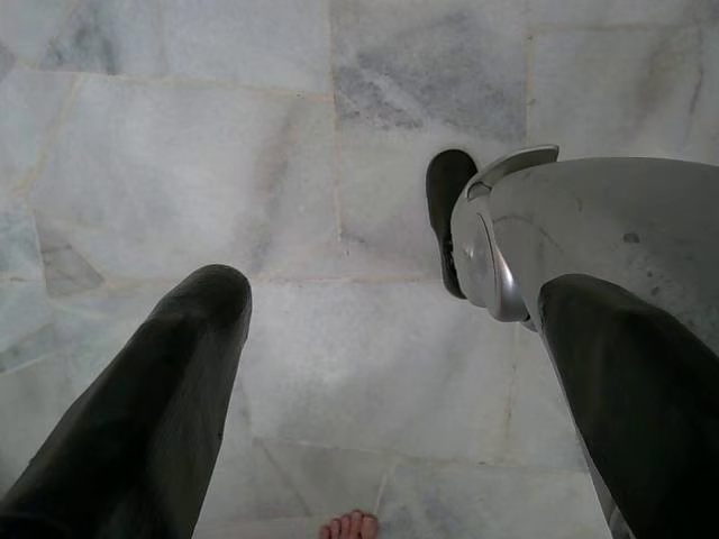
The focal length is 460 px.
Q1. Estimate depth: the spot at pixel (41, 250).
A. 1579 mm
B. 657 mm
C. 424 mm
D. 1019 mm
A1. B

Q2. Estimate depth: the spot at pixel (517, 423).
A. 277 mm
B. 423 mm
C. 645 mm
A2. C

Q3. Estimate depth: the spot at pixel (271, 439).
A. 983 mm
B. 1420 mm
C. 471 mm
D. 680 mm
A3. D

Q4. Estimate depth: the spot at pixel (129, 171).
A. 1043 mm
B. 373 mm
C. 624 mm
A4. C

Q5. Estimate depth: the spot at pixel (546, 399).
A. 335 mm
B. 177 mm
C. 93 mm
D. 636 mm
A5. D

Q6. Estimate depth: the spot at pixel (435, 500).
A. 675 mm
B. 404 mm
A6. A

